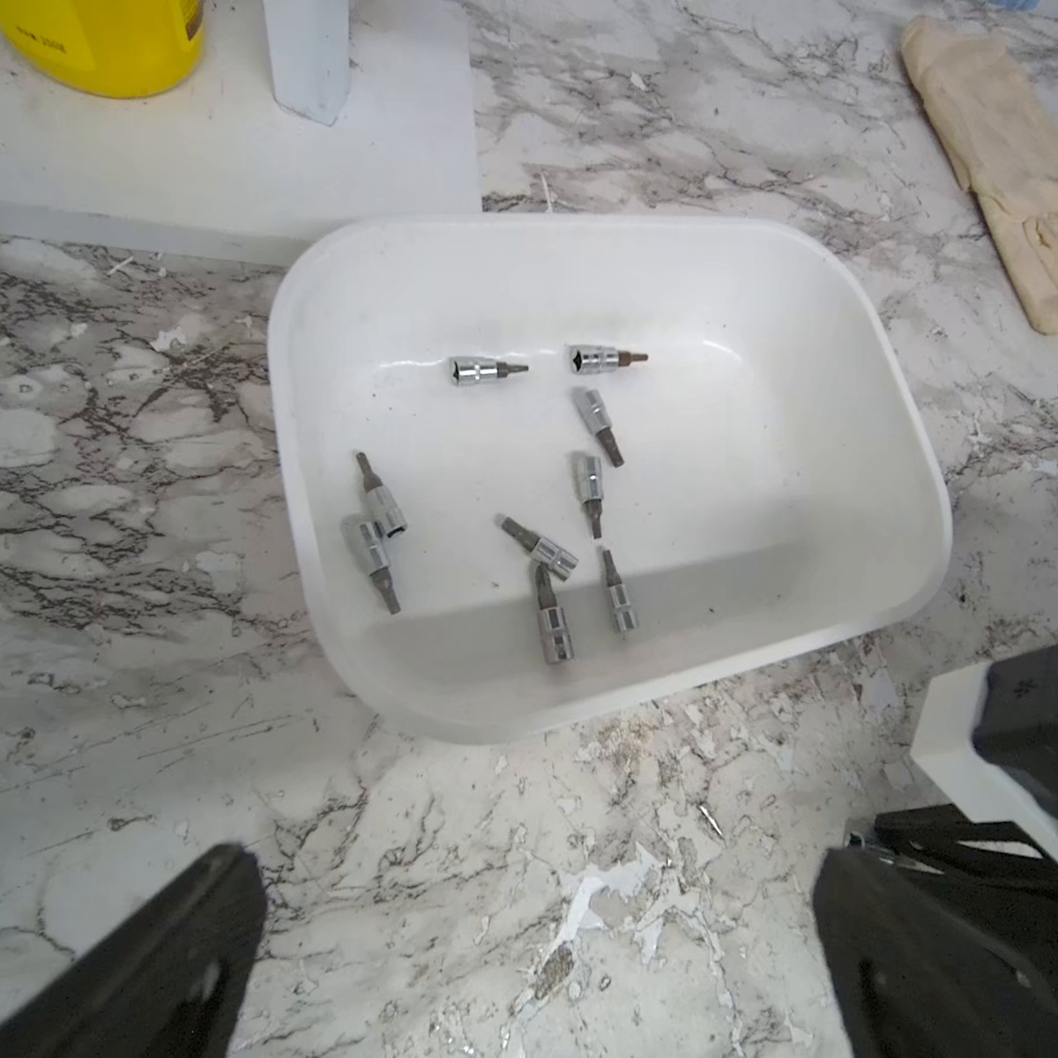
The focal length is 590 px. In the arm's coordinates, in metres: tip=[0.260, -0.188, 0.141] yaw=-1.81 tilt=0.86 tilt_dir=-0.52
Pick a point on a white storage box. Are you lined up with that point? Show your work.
White storage box: pixel (899, 440)
Where the gripper would land if lowered straight down: (425, 816)
Gap right in the picture ≈ 0.181 m
Gap up in the picture ≈ 0.135 m
Picture right, in the arm's axes = (cos(yaw), sin(yaw)) = (cos(-1.81), sin(-1.81)) = (-0.237, -0.972)
Picture up, in the arm's axes = (-sin(yaw), cos(yaw)) = (0.972, -0.237)
Move = gap right × picture right + gap up × picture up = 0.181 × (-0.237, -0.972) + 0.135 × (0.972, -0.237) = (0.088, -0.208) m
Target = tip + move = (0.260, -0.188) + (0.088, -0.208) = (0.348, -0.396) m
Distance to move = √(0.088² + (-0.208)²) = 0.226 m
Lined up (within 0.02 m)? 0.226 ≥ 0.02, so no
